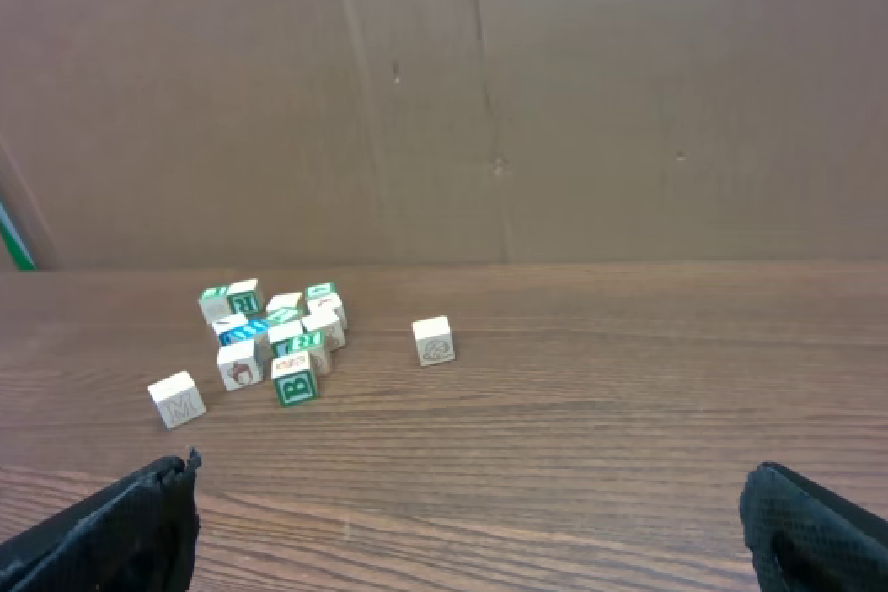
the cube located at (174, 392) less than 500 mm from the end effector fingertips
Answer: yes
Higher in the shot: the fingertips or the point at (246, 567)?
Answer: the fingertips
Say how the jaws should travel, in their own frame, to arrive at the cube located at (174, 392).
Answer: left by 247 mm, then down by 183 mm, then forward by 285 mm
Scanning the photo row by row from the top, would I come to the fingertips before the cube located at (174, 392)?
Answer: no
